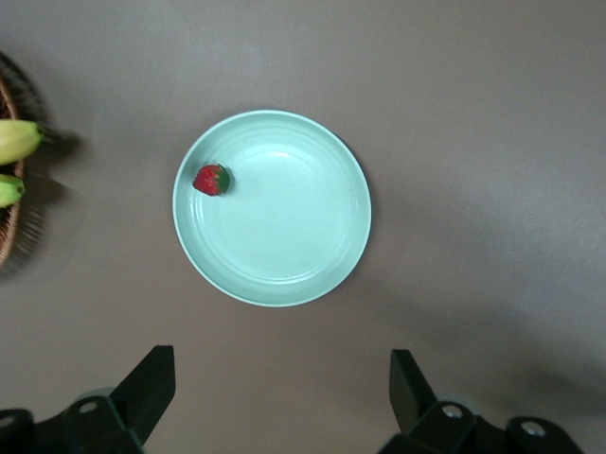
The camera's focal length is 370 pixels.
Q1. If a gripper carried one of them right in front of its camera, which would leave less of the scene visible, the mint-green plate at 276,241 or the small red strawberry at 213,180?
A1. The mint-green plate

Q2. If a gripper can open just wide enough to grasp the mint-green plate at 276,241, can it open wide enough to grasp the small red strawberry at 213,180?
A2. Yes

